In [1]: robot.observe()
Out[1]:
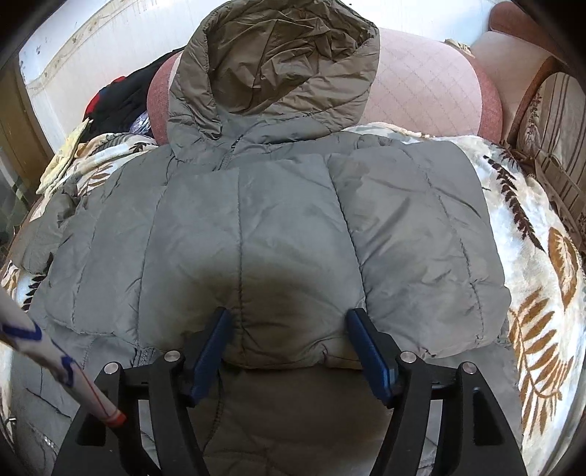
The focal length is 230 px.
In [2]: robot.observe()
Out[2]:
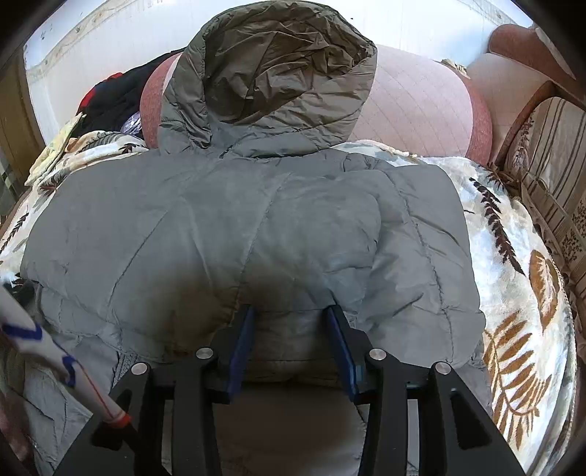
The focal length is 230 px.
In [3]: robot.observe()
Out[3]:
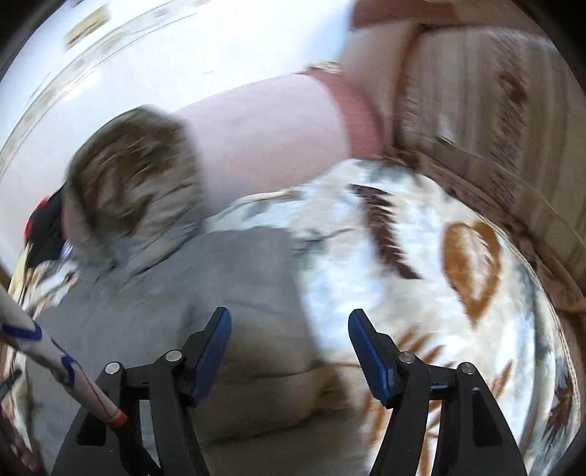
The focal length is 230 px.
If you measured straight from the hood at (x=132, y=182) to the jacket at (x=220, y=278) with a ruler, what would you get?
Approximately 256mm
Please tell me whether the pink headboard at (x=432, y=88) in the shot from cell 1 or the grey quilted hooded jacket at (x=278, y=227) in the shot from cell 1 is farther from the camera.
The pink headboard
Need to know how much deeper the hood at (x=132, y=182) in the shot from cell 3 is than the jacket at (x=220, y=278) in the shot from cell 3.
Approximately 94mm
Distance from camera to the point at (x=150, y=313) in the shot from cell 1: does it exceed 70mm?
Yes
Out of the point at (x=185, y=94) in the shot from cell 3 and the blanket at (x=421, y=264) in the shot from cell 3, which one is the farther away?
The point at (x=185, y=94) in the shot from cell 3
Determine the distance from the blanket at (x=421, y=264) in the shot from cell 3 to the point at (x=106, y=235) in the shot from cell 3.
Approximately 495mm
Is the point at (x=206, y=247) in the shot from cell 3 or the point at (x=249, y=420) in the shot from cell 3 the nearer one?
The point at (x=249, y=420) in the shot from cell 3
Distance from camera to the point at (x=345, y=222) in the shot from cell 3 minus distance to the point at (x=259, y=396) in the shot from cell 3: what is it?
Approximately 164mm
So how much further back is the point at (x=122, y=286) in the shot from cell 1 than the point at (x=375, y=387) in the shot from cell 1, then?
Approximately 78mm
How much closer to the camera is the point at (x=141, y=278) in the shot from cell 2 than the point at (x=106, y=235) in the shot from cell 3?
206mm
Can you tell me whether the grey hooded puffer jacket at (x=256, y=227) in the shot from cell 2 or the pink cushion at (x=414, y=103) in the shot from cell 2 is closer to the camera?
The grey hooded puffer jacket
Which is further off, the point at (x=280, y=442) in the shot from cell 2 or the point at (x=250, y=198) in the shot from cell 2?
The point at (x=250, y=198) in the shot from cell 2
